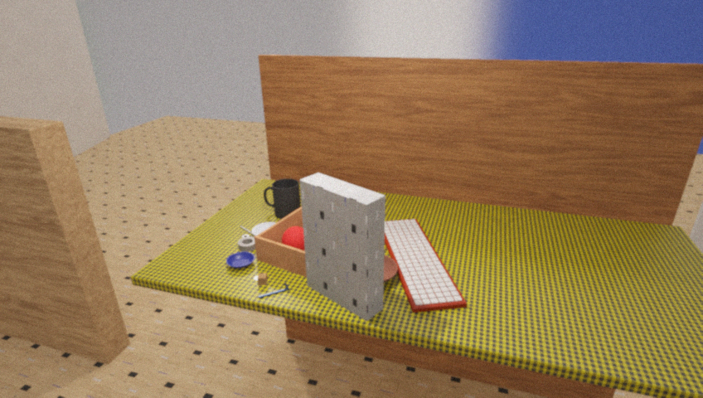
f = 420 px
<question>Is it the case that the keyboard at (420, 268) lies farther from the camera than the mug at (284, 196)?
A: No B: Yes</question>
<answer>A: No</answer>
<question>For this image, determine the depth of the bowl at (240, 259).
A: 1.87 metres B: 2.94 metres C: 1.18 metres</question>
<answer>C: 1.18 metres</answer>
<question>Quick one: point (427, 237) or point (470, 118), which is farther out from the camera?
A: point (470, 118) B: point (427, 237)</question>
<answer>A: point (470, 118)</answer>
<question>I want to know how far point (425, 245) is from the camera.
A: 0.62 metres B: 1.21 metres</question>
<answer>B: 1.21 metres</answer>
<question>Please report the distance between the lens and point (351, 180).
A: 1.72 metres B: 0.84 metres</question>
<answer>A: 1.72 metres</answer>
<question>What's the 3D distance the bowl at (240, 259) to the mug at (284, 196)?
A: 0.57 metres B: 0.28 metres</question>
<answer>B: 0.28 metres</answer>
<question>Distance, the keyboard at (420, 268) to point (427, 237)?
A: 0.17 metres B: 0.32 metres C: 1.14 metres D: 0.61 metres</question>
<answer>A: 0.17 metres</answer>
